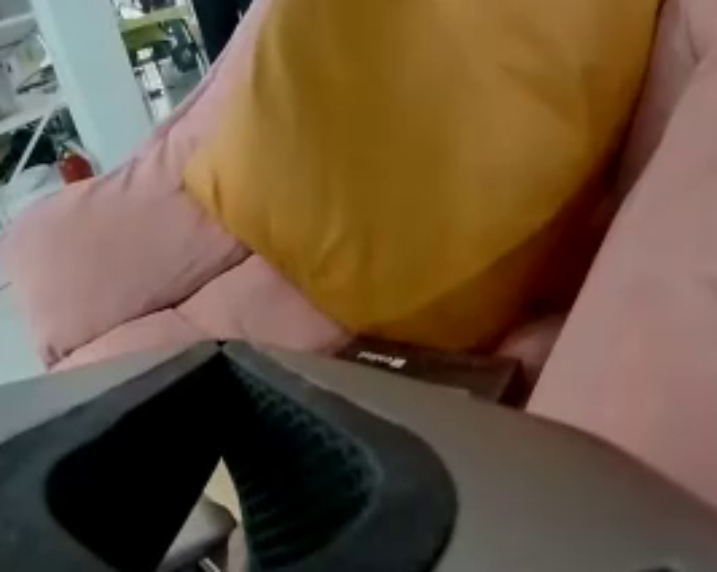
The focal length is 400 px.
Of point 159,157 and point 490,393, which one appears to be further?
point 159,157

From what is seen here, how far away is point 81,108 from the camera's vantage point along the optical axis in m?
1.149

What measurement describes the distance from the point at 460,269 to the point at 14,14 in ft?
5.853

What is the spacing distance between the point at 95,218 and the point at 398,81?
1.067ft

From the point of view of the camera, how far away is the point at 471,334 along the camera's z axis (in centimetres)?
35.6

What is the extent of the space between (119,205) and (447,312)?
33.2cm

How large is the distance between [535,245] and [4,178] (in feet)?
8.719

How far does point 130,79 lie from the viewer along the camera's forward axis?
1215 millimetres

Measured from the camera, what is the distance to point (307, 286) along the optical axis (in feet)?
1.313

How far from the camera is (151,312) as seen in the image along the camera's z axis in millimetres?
405

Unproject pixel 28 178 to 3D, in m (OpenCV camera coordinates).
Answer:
(-1.698, -0.461, 1.612)

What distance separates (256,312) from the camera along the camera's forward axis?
17.13 inches

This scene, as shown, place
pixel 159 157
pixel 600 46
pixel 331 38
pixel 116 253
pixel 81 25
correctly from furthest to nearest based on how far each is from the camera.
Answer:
pixel 81 25 > pixel 159 157 > pixel 116 253 > pixel 331 38 > pixel 600 46

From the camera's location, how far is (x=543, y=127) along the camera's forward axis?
0.937 ft

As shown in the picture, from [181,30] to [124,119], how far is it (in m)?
2.909

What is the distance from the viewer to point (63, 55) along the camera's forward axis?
39.27 inches

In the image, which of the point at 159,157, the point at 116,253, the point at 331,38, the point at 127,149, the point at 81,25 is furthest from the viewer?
the point at 127,149

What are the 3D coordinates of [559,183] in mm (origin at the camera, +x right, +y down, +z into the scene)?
(152, -67, 302)

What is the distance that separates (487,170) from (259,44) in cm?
23.9

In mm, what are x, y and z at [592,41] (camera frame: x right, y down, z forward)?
(182, -158, 259)

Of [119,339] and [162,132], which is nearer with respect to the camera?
[119,339]

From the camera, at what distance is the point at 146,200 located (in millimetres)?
392

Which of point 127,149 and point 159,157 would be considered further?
point 127,149
